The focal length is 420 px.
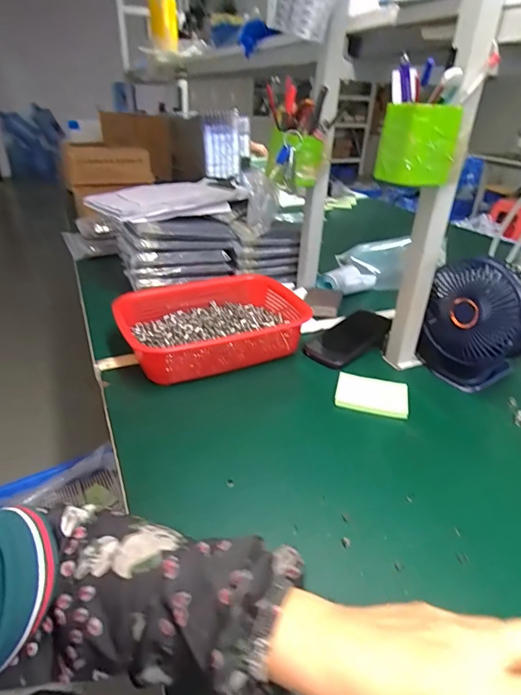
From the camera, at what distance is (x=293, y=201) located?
174.9 cm

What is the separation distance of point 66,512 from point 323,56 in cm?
75.7

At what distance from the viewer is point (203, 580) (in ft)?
0.793

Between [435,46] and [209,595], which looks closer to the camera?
[209,595]

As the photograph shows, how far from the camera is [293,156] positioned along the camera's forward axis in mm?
713

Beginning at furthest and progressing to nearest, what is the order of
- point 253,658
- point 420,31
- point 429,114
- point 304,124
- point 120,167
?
point 120,167, point 304,124, point 420,31, point 429,114, point 253,658

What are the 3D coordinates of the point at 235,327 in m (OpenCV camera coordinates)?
(-0.041, -0.033, 0.685)

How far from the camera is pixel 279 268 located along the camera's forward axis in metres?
0.901

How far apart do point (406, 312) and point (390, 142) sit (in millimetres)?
256

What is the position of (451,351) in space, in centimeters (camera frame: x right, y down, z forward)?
(28.0, 0.6, 61.8)

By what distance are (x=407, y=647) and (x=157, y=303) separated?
24.36 inches

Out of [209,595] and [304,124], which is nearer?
[209,595]

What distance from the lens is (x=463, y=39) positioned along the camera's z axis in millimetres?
472

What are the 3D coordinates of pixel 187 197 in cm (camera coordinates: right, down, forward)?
(-15.4, -31.4, 88.2)

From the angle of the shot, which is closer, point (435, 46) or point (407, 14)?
point (407, 14)

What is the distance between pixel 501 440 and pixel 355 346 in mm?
253

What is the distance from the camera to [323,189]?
80.3cm

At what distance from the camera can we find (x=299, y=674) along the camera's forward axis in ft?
0.695

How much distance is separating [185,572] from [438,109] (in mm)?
496

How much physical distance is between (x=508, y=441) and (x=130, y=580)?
498 millimetres

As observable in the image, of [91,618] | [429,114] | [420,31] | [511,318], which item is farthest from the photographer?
[420,31]

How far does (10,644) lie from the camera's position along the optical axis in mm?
229

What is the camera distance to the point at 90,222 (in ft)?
4.062
